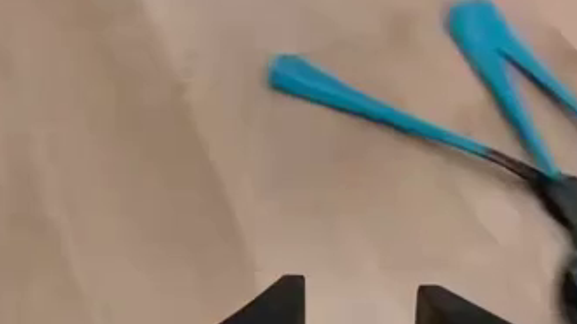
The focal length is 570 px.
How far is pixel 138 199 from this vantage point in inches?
9.91

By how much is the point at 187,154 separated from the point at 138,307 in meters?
0.073

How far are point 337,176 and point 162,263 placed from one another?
0.083m

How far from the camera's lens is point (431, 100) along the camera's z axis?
10.53 inches

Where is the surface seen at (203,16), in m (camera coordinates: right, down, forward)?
(-0.045, -0.077, 0.308)

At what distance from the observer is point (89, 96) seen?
285 mm

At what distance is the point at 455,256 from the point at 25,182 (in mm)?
194

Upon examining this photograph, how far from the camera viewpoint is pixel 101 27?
0.309m

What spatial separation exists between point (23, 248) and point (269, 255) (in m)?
0.106

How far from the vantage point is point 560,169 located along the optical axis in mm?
242

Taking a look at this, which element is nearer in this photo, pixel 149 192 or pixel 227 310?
pixel 227 310

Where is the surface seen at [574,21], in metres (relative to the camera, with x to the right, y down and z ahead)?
(0.146, -0.072, 0.286)

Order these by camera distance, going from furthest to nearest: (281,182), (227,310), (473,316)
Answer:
(281,182) > (227,310) > (473,316)

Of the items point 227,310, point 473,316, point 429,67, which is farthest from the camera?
point 429,67

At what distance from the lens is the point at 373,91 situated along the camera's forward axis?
0.273 meters

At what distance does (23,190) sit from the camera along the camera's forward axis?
259mm

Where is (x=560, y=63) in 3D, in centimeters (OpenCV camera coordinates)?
(13.3, -4.8, 27.3)

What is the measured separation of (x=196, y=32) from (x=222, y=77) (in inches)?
1.38

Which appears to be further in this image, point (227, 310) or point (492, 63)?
point (492, 63)

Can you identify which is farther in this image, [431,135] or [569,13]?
[569,13]

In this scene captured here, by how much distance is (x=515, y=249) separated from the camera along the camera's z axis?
225 mm

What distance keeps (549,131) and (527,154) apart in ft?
0.056

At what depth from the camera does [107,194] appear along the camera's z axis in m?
0.255
